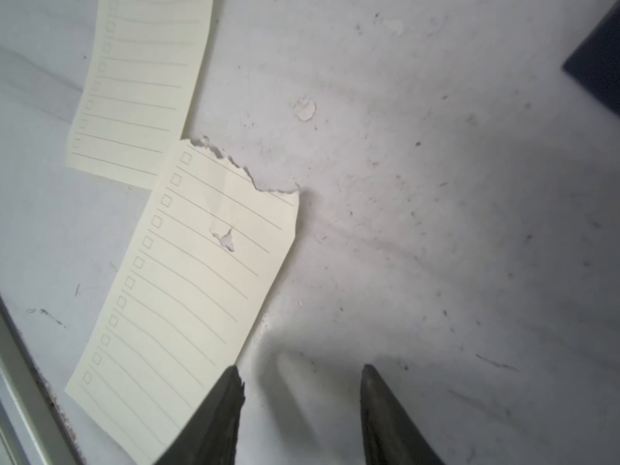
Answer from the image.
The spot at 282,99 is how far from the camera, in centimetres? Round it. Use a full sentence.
The camera is separated from the spot at 282,99 by 11cm.
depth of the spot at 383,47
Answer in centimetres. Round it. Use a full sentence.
Along the camera's viewing axis, the spot at 383,47 is 11cm out.
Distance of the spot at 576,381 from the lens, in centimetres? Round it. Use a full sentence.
The distance between the lens and the spot at 576,381 is 9cm.
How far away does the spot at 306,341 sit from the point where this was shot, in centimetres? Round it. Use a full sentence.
The camera is separated from the spot at 306,341 by 10cm.
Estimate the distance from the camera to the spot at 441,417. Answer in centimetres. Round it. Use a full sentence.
The distance between the lens and the spot at 441,417 is 9cm.
